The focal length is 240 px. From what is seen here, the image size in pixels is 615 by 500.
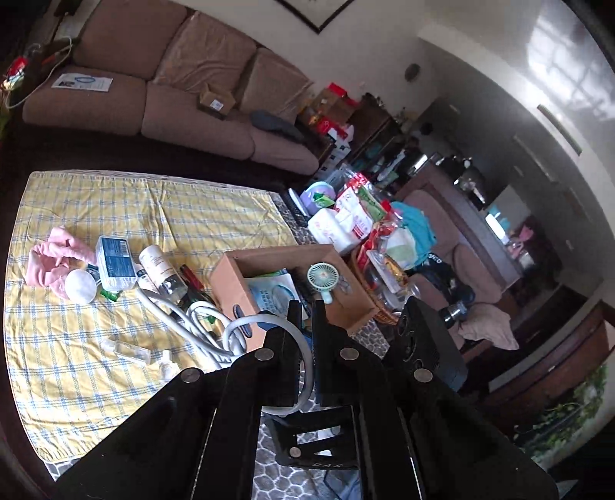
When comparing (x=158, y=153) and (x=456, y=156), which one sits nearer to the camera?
(x=158, y=153)

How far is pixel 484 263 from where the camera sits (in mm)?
1700

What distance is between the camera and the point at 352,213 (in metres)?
0.870

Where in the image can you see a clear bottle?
(127, 348)

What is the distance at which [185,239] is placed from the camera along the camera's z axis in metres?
0.460

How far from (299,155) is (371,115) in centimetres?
139.1

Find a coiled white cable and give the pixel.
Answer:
[200, 327]

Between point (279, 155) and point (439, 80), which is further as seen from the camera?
point (439, 80)

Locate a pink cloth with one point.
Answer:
[50, 262]

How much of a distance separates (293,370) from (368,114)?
9.114 feet

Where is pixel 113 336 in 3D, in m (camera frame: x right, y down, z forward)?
(-0.279, 0.128, 0.245)

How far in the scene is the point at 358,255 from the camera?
81.7 cm

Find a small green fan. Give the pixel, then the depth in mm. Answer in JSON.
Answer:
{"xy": [323, 277], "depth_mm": 627}

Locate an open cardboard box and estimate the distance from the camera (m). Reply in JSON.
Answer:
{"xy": [238, 284], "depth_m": 0.374}

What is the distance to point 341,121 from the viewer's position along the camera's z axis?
220.3 cm

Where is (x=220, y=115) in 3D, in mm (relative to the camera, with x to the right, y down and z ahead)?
(-424, -663, 998)

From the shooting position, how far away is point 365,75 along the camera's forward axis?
2038 mm

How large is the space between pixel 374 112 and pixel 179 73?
6.748 ft

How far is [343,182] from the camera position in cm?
98.4

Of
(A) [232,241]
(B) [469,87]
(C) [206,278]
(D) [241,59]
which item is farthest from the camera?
(B) [469,87]

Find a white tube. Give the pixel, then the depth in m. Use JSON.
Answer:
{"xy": [157, 265], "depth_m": 0.333}

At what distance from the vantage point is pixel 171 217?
0.468 meters

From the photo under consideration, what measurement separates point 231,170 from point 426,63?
304.4 cm
